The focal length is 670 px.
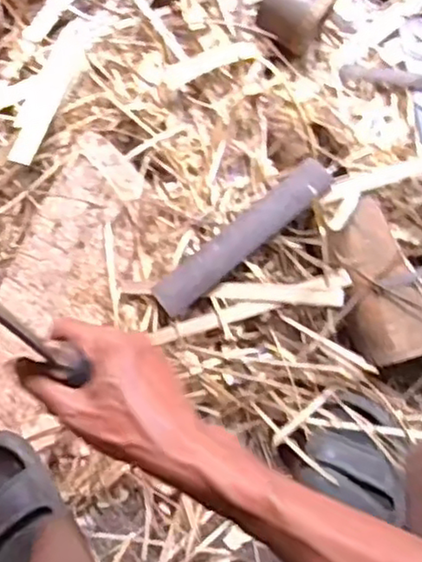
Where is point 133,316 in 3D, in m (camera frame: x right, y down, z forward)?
(-0.082, 0.036, 0.706)

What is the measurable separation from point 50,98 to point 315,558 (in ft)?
1.979

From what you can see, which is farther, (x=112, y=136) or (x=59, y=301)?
(x=112, y=136)

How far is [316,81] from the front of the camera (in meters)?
0.856

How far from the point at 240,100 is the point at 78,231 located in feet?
0.798

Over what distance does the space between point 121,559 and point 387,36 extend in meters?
0.680

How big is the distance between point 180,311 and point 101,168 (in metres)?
0.185

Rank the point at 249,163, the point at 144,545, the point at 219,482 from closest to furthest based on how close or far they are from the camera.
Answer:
1. the point at 219,482
2. the point at 144,545
3. the point at 249,163

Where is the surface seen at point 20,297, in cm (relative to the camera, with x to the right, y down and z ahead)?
(-20.2, 1.7, 69.8)

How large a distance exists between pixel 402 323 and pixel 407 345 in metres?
0.022

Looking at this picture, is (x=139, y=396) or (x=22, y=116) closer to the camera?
(x=139, y=396)

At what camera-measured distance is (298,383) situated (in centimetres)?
72.2

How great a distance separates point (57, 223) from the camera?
725mm

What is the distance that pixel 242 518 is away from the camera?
407mm

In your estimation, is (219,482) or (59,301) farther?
(59,301)

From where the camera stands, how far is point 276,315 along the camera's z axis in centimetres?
73.3

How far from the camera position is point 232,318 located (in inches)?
28.24

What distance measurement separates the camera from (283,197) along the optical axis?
2.350ft

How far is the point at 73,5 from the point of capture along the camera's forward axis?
34.09 inches

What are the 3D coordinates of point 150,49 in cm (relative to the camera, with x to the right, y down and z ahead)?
(-7.6, -29.5, 82.0)

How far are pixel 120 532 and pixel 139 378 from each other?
323mm

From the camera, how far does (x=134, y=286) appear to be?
0.703 meters

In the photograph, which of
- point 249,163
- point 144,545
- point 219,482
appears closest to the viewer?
point 219,482
